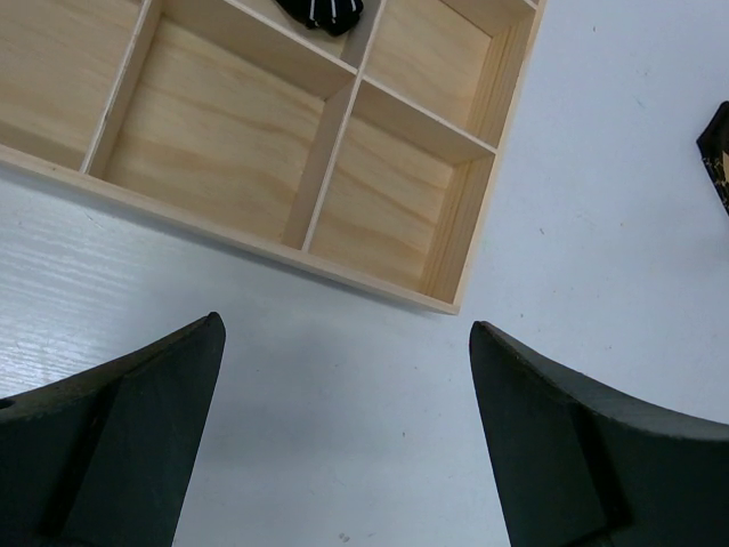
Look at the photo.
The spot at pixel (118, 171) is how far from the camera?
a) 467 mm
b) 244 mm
b)
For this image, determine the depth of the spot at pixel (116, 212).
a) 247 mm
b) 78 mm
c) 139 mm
a)
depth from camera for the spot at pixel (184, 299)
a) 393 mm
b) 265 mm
b)
